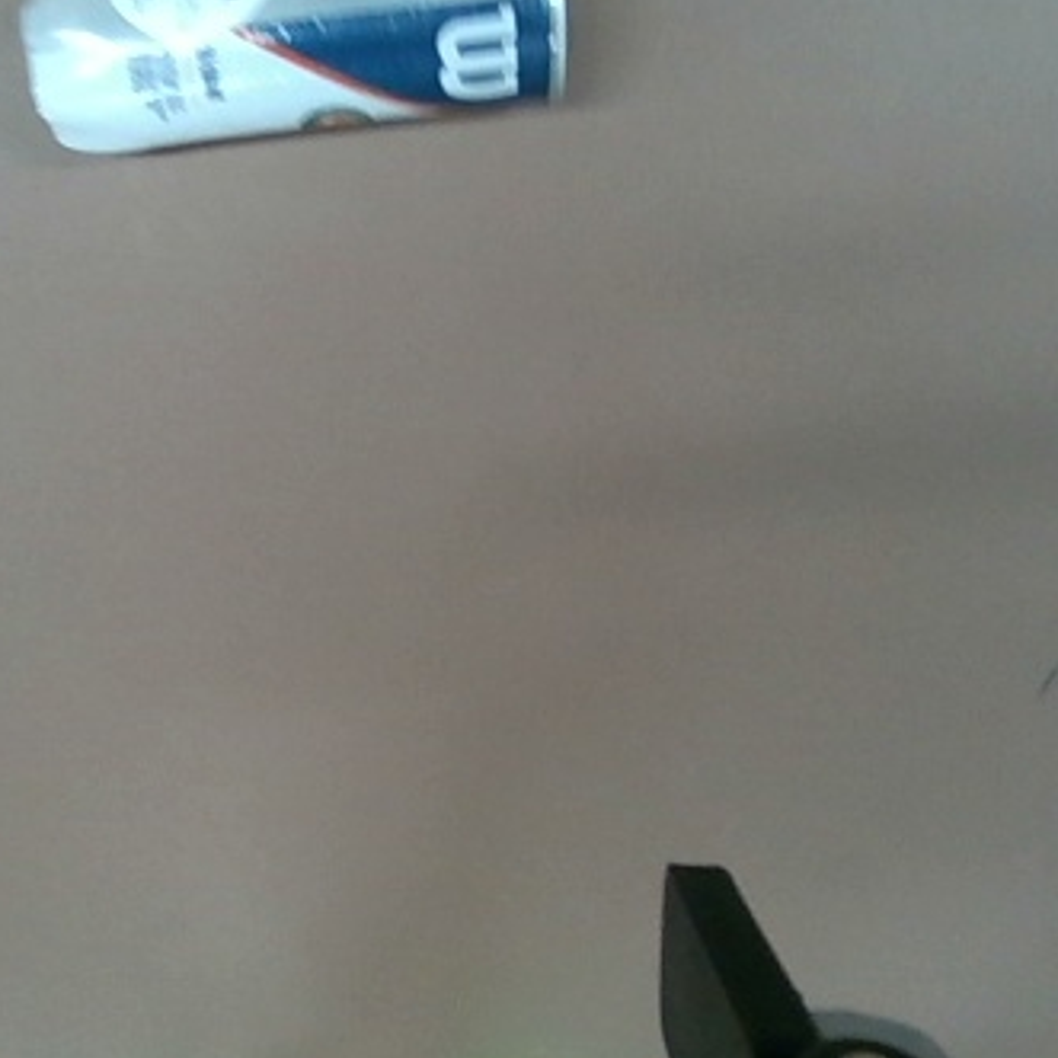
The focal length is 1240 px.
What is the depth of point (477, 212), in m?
0.56
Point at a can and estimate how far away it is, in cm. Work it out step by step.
Pixel: (407, 20)
Edges: (29, 65), (562, 3)
Span in the image = √((562 - 29)² + (65 - 3)²) = 537 px
Physical span ≈ 20.9 cm
Distance = focal length · physical span / span in the image = 1240 · 20.9 / 537 = 48.3 cm
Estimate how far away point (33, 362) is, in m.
0.58
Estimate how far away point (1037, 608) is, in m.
0.61
